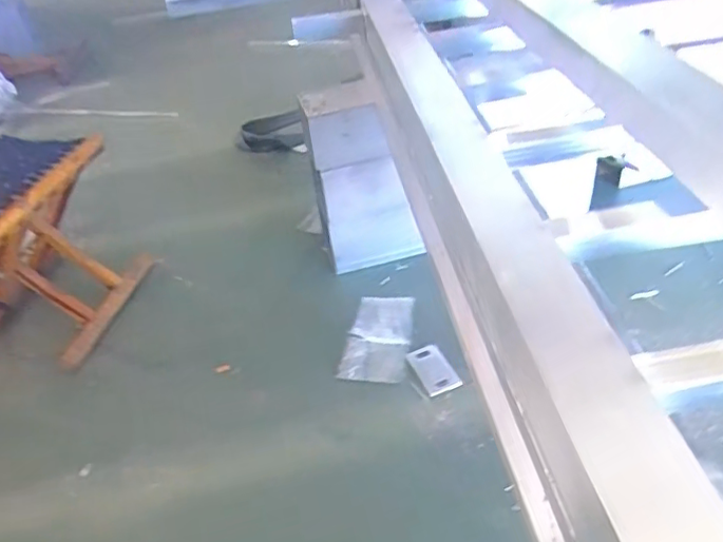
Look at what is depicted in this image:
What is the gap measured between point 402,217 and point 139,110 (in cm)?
93.8

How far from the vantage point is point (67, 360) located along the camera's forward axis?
39.69 inches

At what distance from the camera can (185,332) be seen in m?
1.052

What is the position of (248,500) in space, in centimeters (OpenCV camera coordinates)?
(-15.4, 31.3, 82.8)

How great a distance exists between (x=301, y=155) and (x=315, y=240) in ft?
0.837

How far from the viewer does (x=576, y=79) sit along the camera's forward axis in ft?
2.547

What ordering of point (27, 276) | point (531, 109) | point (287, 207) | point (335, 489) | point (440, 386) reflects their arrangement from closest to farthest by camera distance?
1. point (531, 109)
2. point (335, 489)
3. point (440, 386)
4. point (27, 276)
5. point (287, 207)

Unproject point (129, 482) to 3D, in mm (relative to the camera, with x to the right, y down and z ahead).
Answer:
(-326, 297, 851)

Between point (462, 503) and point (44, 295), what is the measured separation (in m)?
0.754

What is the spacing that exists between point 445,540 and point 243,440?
319mm

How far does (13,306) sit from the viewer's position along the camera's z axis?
103.6 centimetres

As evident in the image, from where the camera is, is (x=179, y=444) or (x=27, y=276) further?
(x=27, y=276)

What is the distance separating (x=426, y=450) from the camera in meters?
0.842

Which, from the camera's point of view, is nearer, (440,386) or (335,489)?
(335,489)

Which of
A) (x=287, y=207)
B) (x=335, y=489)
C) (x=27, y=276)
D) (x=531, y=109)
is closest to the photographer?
(x=531, y=109)

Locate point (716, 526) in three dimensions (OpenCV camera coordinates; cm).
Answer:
(14.9, 10.7, 25.5)

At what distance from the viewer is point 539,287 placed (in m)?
0.391

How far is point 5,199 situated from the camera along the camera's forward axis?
92.0 centimetres

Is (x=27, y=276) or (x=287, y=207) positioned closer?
(x=27, y=276)

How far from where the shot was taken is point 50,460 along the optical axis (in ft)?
2.927

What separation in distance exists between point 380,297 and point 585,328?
0.718 metres

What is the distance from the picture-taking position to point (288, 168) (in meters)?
1.310

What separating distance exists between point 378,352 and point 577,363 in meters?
0.643
